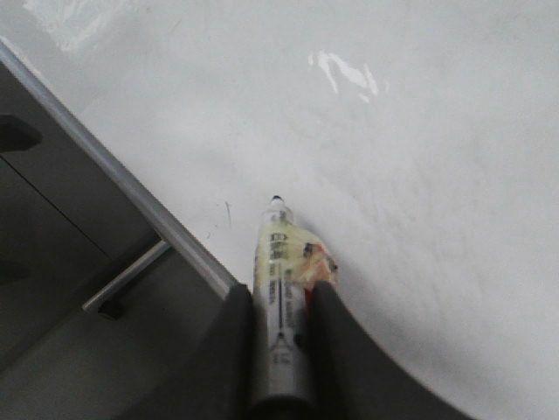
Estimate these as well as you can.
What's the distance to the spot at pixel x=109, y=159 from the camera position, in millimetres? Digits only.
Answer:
390
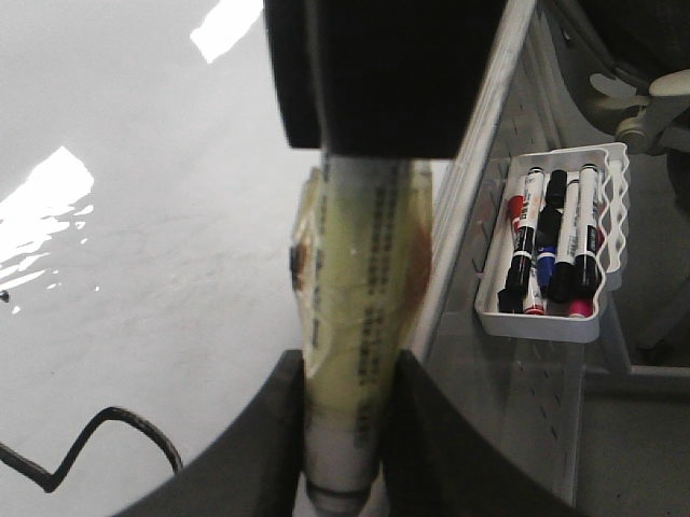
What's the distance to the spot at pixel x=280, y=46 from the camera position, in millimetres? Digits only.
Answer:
96
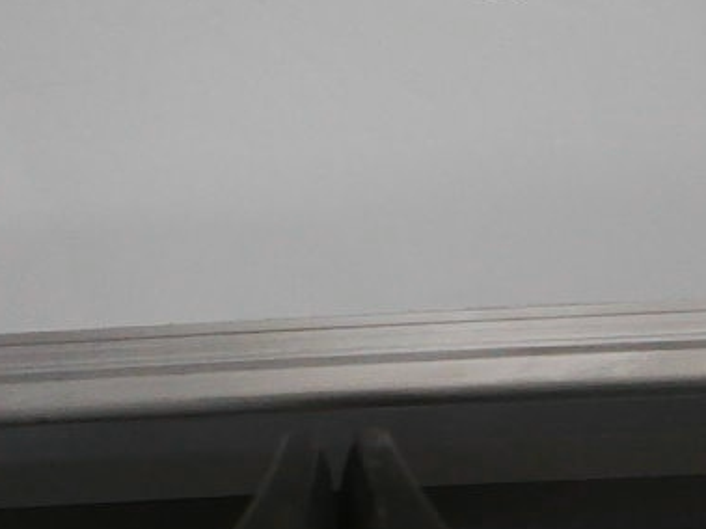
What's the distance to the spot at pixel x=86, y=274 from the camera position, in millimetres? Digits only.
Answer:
212
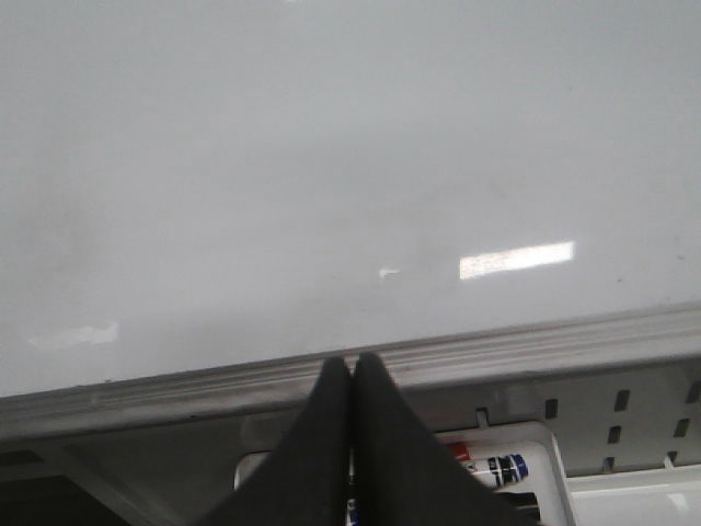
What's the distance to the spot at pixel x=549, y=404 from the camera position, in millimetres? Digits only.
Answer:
315
